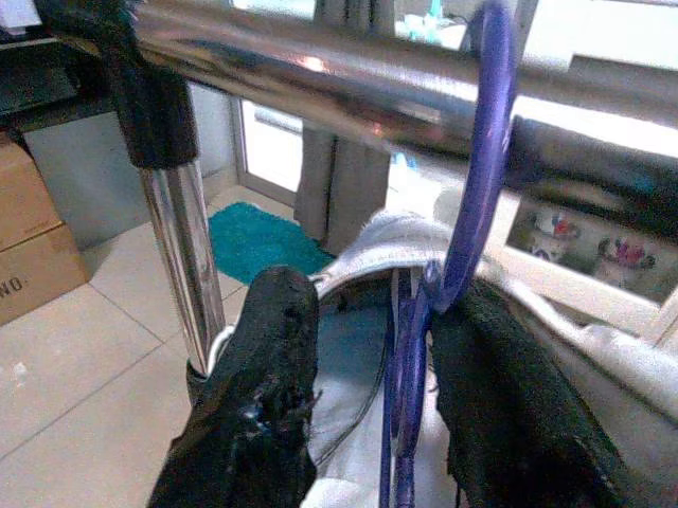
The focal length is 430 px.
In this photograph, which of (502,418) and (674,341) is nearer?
(502,418)

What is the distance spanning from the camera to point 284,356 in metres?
0.068

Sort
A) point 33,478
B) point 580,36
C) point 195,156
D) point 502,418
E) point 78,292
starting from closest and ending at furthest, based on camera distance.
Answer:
point 502,418 → point 195,156 → point 580,36 → point 33,478 → point 78,292

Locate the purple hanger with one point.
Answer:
(478, 169)

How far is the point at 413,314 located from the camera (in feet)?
0.289

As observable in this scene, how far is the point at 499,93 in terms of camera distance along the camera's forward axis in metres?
0.066

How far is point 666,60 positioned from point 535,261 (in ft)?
1.108

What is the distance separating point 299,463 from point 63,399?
3.728 ft

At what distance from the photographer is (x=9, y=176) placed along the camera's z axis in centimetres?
99.7

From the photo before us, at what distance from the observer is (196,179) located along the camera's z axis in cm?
16.7

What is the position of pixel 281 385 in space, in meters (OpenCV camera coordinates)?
(-0.009, 0.021, 0.064)

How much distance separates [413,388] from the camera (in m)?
0.088

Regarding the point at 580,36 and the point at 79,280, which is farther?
the point at 79,280

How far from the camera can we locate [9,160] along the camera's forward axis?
100.6cm

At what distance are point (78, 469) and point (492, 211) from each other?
41.72 inches

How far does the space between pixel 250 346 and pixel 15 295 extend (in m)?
1.348

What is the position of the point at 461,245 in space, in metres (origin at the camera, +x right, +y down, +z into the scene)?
(0.020, -0.001, 0.070)

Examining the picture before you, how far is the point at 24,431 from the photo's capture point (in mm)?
910
